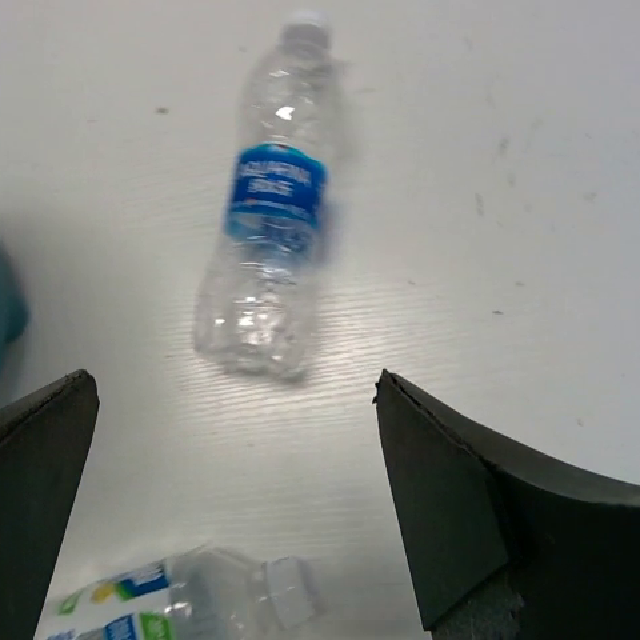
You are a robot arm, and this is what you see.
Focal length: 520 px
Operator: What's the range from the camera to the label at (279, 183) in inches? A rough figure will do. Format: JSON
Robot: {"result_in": 11}
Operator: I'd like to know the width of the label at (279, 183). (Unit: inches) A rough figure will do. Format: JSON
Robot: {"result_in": 2}
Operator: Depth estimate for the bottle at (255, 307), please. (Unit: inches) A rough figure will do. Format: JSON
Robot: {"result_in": 13}
